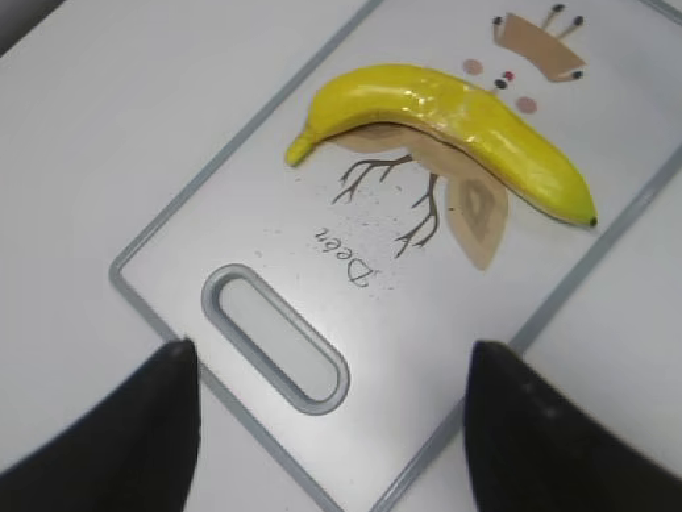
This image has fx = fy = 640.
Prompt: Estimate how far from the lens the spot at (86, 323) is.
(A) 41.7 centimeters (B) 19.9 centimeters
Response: A

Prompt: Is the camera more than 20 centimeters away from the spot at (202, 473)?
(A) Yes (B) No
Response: A

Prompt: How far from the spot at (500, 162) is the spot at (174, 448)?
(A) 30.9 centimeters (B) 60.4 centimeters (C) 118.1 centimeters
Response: A

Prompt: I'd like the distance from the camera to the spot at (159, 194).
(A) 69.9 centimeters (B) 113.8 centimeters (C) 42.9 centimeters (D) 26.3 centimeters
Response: C

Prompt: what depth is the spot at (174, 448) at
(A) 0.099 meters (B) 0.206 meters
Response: A

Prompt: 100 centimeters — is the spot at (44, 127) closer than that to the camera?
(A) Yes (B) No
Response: A

